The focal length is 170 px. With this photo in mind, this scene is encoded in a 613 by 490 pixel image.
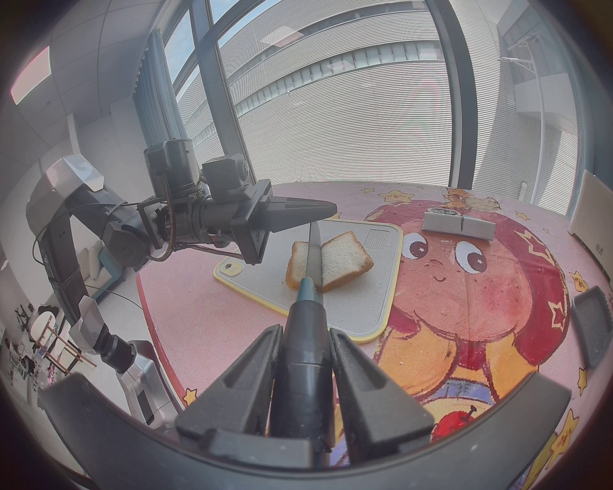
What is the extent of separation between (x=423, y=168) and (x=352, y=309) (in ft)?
2.83

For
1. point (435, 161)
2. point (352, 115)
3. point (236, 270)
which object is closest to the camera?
point (236, 270)

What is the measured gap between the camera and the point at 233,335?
0.513 feet

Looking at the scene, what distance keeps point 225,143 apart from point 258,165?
0.32 meters

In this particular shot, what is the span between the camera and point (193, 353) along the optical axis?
5.53 inches

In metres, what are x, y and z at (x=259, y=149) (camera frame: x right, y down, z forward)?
(-0.364, -0.747, 1.165)

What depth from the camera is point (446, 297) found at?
0.446ft

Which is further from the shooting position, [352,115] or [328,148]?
[328,148]

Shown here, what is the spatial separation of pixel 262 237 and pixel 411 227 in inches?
9.16

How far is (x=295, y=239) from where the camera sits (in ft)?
0.92

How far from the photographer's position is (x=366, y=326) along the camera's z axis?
13.4 centimetres

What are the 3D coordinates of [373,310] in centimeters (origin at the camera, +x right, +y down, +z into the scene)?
(6.4, 6.2, 14.5)

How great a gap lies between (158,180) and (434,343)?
0.30 metres

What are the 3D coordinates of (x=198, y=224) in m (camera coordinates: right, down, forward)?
(-0.114, -0.022, 0.158)

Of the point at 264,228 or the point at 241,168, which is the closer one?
the point at 241,168

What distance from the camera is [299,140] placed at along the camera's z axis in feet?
3.10

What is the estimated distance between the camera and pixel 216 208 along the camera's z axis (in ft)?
0.51

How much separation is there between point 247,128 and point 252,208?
1.35 meters

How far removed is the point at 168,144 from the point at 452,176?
972mm

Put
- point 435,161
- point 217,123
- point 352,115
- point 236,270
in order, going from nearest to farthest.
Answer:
point 236,270 → point 435,161 → point 352,115 → point 217,123

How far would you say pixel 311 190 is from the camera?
49.5 cm

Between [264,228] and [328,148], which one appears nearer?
[264,228]

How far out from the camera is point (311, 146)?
3.063 feet
